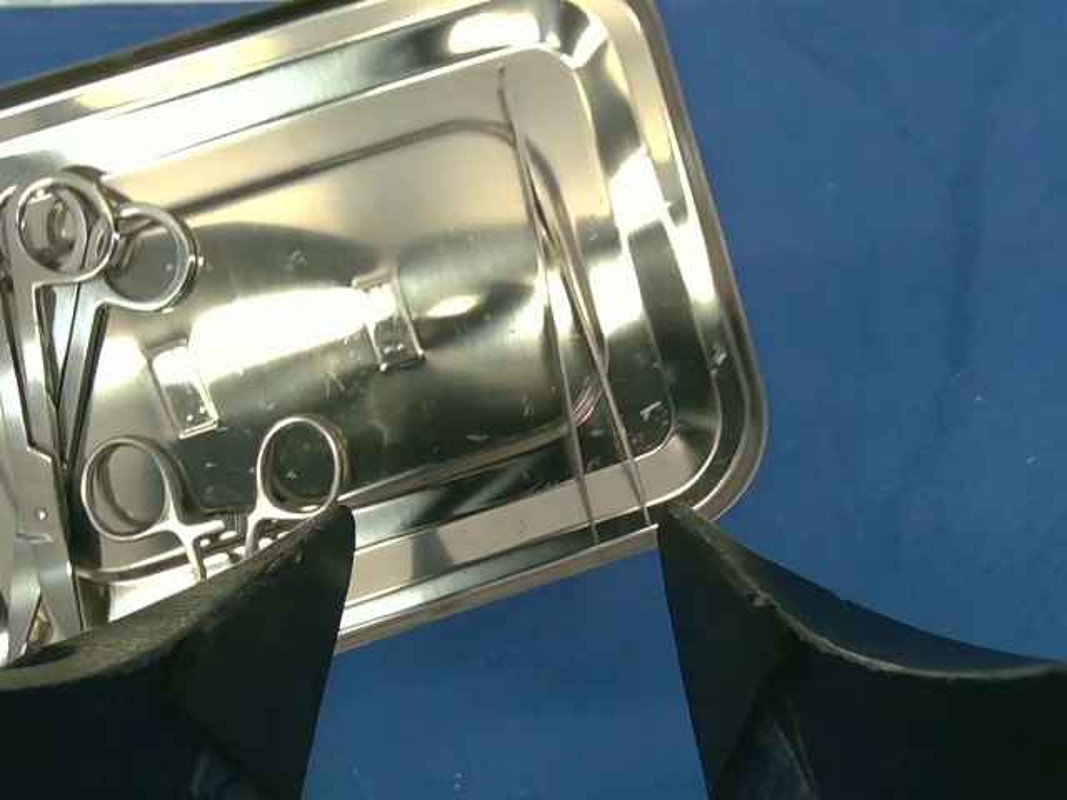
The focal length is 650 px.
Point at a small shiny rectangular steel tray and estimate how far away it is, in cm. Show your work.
Pixel: (330, 149)
Edge pixels: (93, 392), (711, 206)
Apparent size = sqrt((711 - 93)^2 + (392 - 206)^2) = 645 px
Physical size ≈ 17.8 cm
Depth = focal length * physical size / apparent size = 650 * 17.8 / 645 = 17.9 cm
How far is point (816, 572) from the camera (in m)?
0.195
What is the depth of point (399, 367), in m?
0.181
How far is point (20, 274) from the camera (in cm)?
17.1
